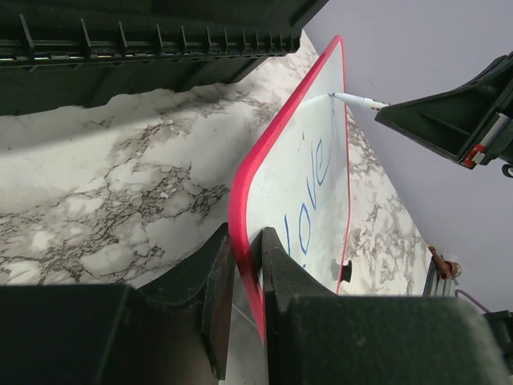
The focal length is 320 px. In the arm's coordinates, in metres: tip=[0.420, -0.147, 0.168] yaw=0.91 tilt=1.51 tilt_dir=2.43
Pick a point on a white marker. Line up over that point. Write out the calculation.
White marker: pixel (367, 103)
Where the gripper would land: (245, 235)
Gap right in the image ≈ 0.126 m
Gap up in the image ≈ 0.178 m
Image right, in the arm's axes = (cos(yaw), sin(yaw)) = (cos(0.91), sin(0.91)) = (0.614, 0.790)
Image up, in the arm's axes = (-sin(yaw), cos(yaw)) = (-0.790, 0.614)
Move = gap right × image right + gap up × image up = 0.126 × (0.614, 0.790) + 0.178 × (-0.790, 0.614) = (-0.063, 0.209) m
New position = tip + move = (0.420, -0.147) + (-0.063, 0.209) = (0.357, 0.062) m
Distance to move = √((-0.063)² + 0.209²) = 0.218 m
Already lined up (within 0.02 m)? 0.218 ≥ 0.02, so no
